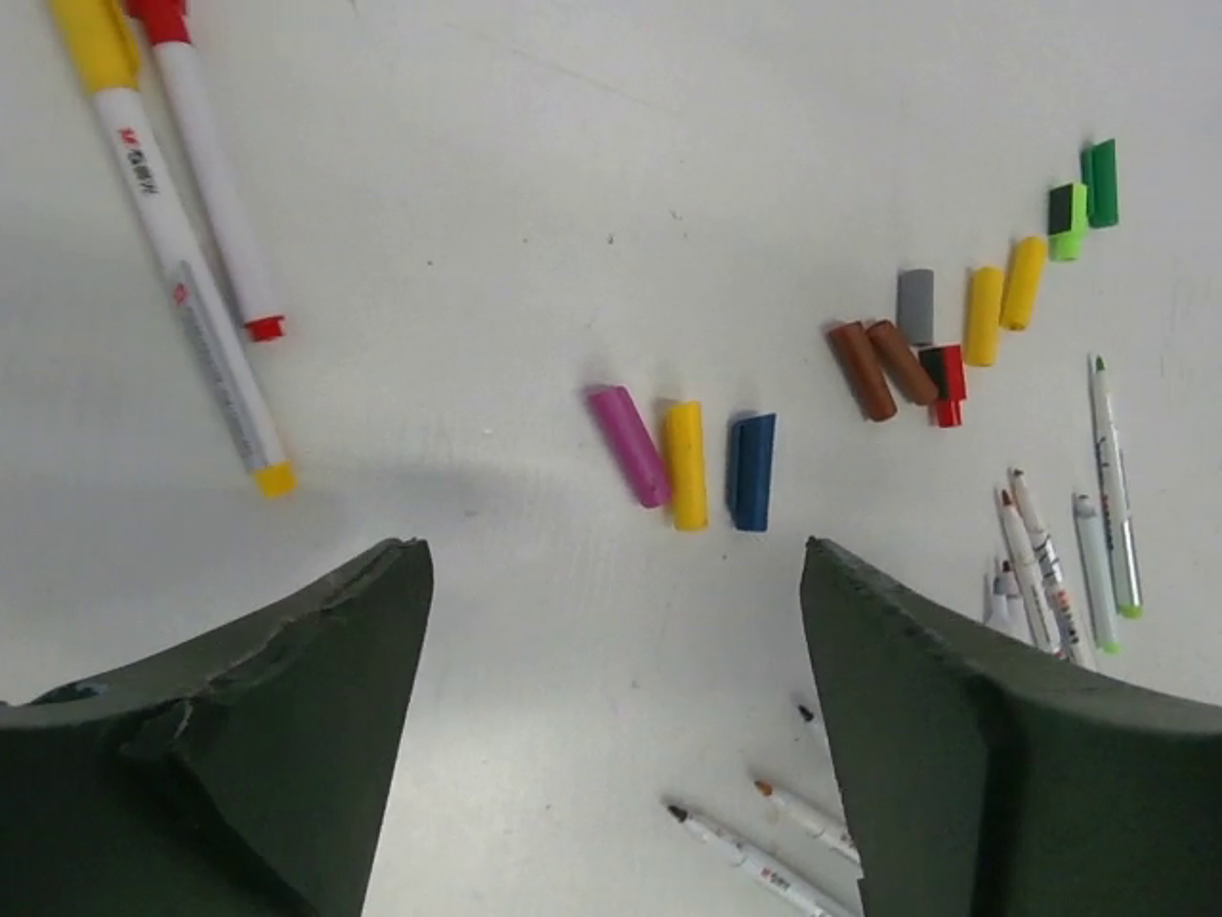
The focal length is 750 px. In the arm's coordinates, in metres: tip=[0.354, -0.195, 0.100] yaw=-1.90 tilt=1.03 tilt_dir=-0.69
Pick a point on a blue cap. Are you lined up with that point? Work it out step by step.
Blue cap: pixel (749, 478)
Going straight down, the gripper lands at: (474, 540)
Error right in the picture ≈ 0.095 m
Error up in the picture ≈ 0.021 m
Picture right, in the arm's axes = (cos(yaw), sin(yaw)) = (cos(-1.90), sin(-1.90)) = (-0.323, -0.946)
Picture up, in the arm's axes = (-sin(yaw), cos(yaw)) = (0.946, -0.323)
Move = error right × picture right + error up × picture up = 0.095 × (-0.323, -0.946) + 0.021 × (0.946, -0.323) = (-0.011, -0.097) m
Goal = tip + move = (0.354, -0.195) + (-0.011, -0.097) = (0.343, -0.292) m
Length of the move = √((-0.011)² + (-0.097)²) = 0.098 m
Lined up (within 0.02 m)? 0.098 ≥ 0.02, so no
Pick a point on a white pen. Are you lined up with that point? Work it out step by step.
White pen: pixel (732, 849)
Going straight down, the gripper lands at: (474, 540)
Error right in the picture ≈ 0.093 m
Error up in the picture ≈ -0.108 m
Picture right, in the arm's axes = (cos(yaw), sin(yaw)) = (cos(-1.90), sin(-1.90)) = (-0.323, -0.946)
Picture up, in the arm's axes = (-sin(yaw), cos(yaw)) = (0.946, -0.323)
Move = error right × picture right + error up × picture up = 0.093 × (-0.323, -0.946) + (-0.108) × (0.946, -0.323) = (-0.132, -0.053) m
Goal = tip + move = (0.354, -0.195) + (-0.132, -0.053) = (0.222, -0.248) m
Length of the move = √((-0.132)² + (-0.053)²) = 0.142 m
Lined up (within 0.02 m)? 0.142 ≥ 0.02, so no
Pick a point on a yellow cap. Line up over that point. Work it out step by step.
Yellow cap: pixel (100, 39)
Going straight down, the gripper lands at: (474, 540)
Error right in the picture ≈ -0.095 m
Error up in the picture ≈ 0.115 m
Picture right, in the arm's axes = (cos(yaw), sin(yaw)) = (cos(-1.90), sin(-1.90)) = (-0.323, -0.946)
Picture up, in the arm's axes = (-sin(yaw), cos(yaw)) = (0.946, -0.323)
Move = error right × picture right + error up × picture up = -0.095 × (-0.323, -0.946) + 0.115 × (0.946, -0.323) = (0.139, 0.053) m
Goal = tip + move = (0.354, -0.195) + (0.139, 0.053) = (0.493, -0.142) m
Length of the move = √(0.139² + 0.053²) = 0.149 m
Lined up before the move (within 0.02 m)? 0.149 ≥ 0.02, so no
